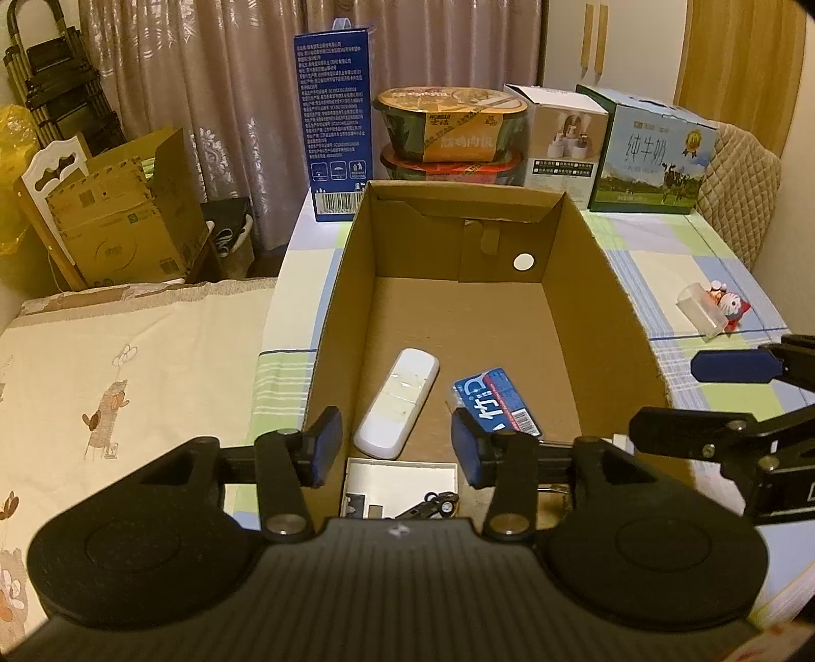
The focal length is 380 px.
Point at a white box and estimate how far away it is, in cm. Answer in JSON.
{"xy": [566, 137], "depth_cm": 47.9}
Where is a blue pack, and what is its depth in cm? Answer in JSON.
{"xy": [497, 402], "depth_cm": 30.0}
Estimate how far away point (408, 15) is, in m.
1.055
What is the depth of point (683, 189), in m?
0.543
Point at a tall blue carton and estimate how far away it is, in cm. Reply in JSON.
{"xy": [331, 127], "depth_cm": 43.8}
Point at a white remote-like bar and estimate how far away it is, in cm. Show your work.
Position in the image: (398, 402)
Opposite edges: (377, 393), (418, 415)
Apparent size = √((418 − 377)² + (415 − 393)²) = 47 px
Physical size ≈ 4.1 cm
Distance = focal length × physical size / apparent size = 380 × 4.1 / 47 = 33.1 cm
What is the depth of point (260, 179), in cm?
148.7
